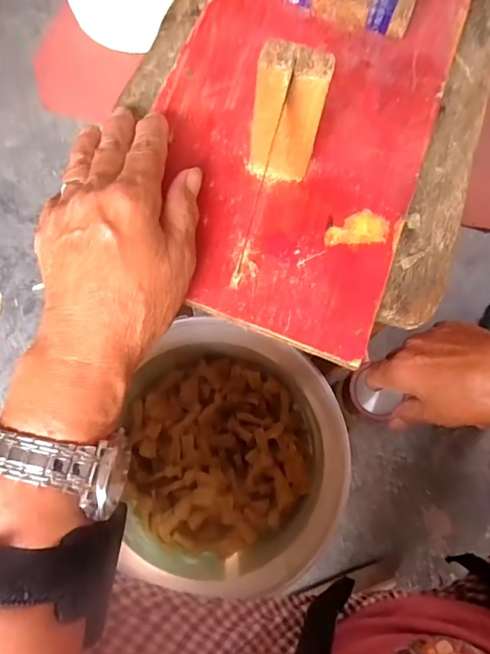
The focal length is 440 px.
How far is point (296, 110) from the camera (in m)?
0.222
